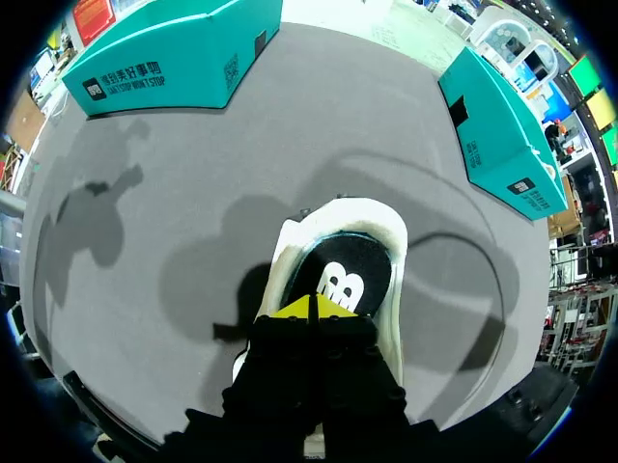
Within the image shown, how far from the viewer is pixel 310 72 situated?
0.268m

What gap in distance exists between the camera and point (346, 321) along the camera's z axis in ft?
0.251

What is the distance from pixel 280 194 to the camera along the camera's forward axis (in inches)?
8.33

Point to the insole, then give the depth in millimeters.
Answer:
[340,275], 113 millimeters

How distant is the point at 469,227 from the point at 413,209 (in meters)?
0.122

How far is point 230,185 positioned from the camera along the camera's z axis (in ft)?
0.669

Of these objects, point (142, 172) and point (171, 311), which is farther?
point (142, 172)

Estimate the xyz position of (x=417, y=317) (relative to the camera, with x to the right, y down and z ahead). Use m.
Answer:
(0.127, 0.117, 0.206)

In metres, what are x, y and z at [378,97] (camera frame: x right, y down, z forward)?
(0.106, -0.203, 0.279)

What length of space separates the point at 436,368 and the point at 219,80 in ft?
1.546

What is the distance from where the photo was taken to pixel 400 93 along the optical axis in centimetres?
29.7

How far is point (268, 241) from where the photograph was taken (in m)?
0.198

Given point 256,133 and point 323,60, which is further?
point 323,60

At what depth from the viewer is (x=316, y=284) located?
114mm

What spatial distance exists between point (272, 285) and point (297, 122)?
0.204 metres

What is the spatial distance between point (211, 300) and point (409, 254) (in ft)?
0.733

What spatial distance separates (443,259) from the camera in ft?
0.757

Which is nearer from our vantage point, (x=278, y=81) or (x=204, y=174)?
(x=204, y=174)
